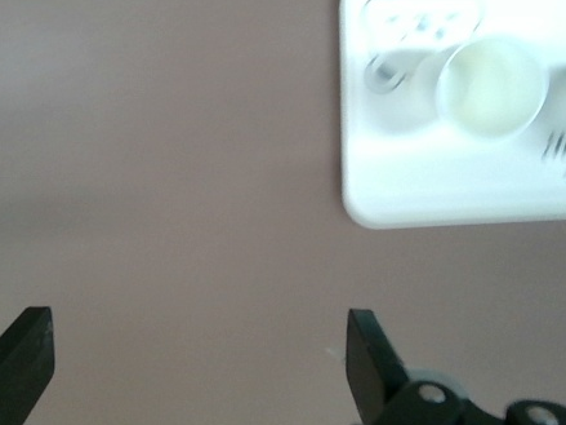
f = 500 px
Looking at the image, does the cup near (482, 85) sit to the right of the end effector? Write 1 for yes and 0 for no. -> 1
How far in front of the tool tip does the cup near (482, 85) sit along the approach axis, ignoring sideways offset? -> The cup near (482, 85): 27.5 centimetres.
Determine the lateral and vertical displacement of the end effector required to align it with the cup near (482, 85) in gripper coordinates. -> Go 22.7 centimetres to the right and 9.1 centimetres up.
